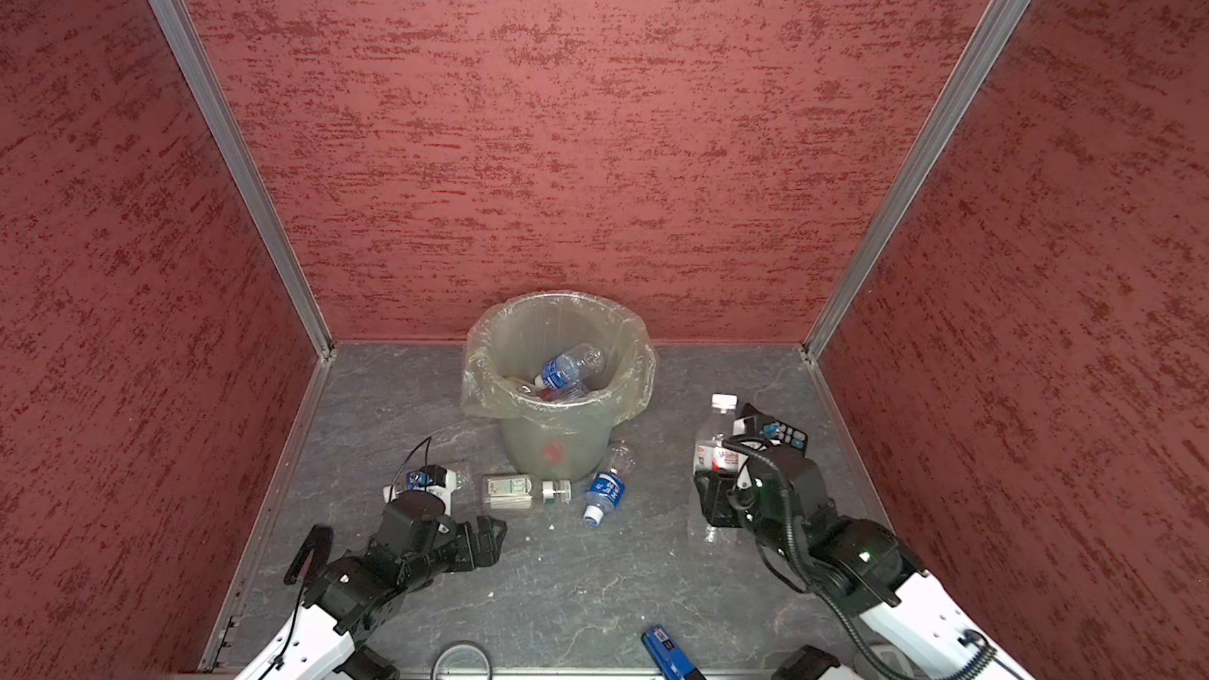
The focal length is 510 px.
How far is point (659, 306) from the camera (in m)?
1.174
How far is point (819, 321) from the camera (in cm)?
120.0
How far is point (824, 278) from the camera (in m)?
1.128
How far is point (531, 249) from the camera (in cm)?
105.8
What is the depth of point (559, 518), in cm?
95.7
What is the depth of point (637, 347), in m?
0.836
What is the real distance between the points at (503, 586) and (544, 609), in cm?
8.1
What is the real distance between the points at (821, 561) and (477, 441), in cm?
69.9
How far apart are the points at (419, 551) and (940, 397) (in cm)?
88.1
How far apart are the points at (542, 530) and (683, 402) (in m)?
0.430
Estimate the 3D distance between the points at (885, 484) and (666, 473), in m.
0.441
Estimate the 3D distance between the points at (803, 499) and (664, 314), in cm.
74.3
